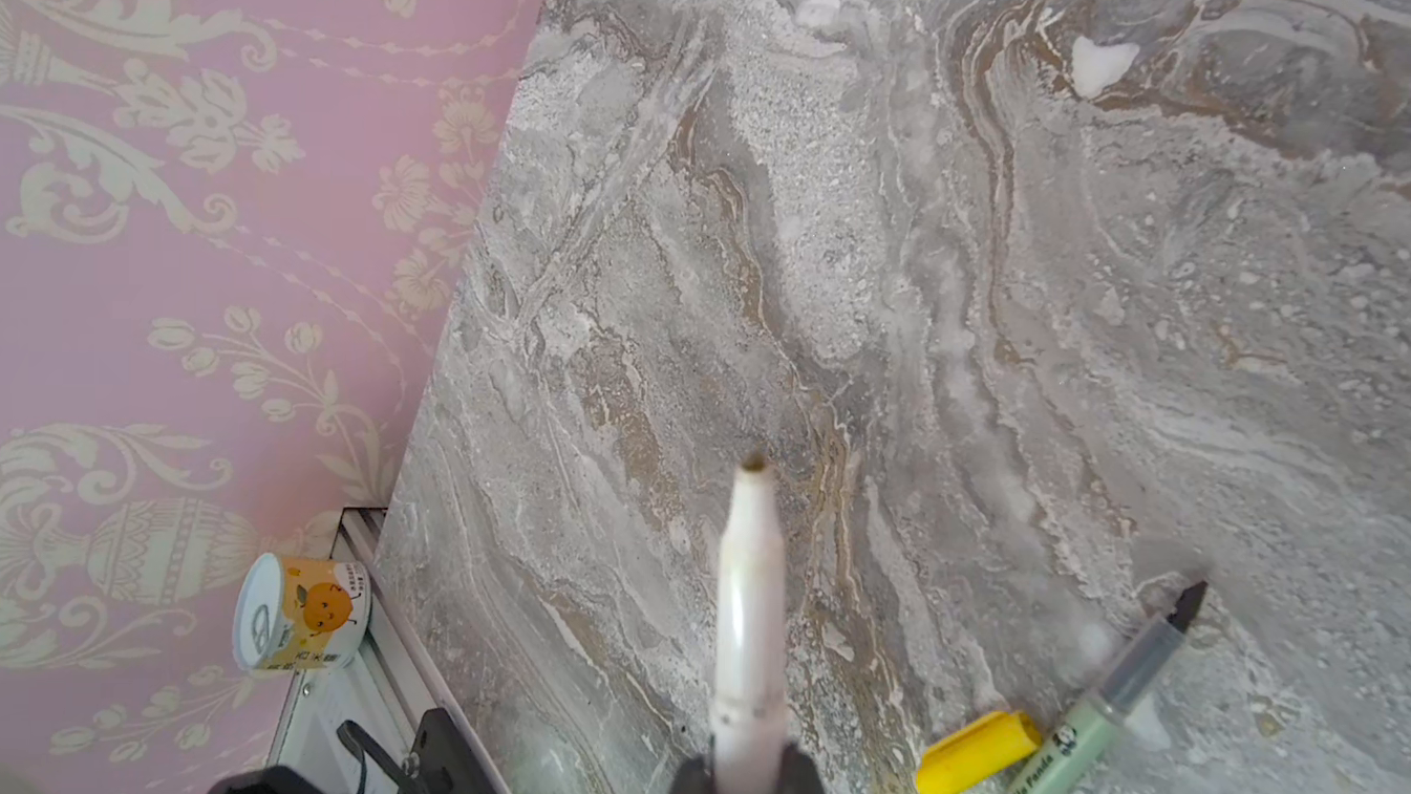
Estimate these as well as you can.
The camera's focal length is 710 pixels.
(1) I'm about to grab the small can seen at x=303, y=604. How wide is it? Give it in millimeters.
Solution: ~90 millimeters
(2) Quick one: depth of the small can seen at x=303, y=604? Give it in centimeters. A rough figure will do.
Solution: ~49 centimeters
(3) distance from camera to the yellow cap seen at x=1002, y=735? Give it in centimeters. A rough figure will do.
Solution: ~21 centimeters
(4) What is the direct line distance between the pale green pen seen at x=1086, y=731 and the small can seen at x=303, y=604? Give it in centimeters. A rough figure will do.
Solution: ~50 centimeters
